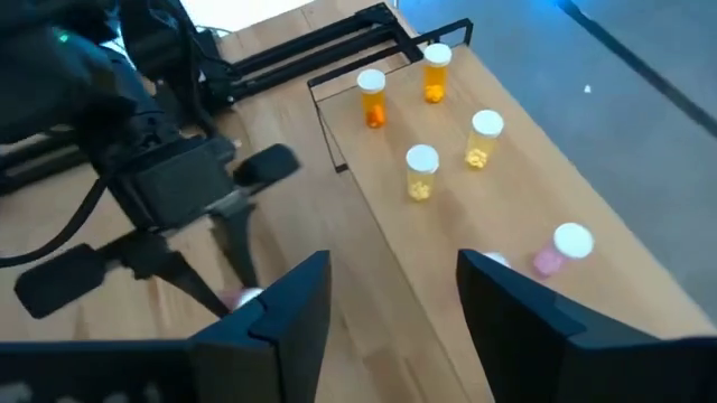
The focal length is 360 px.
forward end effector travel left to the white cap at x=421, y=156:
19.9 centimeters
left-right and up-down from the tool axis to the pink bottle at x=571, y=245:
13.5 centimeters right; 6.3 centimeters down
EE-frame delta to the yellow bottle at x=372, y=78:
0.5 centimeters left; 4.4 centimeters up; 27.1 centimeters forward
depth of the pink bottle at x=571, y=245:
25.5 centimeters
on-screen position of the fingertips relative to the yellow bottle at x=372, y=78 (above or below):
below
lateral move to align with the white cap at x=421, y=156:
3.5 centimeters right
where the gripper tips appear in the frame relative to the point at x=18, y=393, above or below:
above
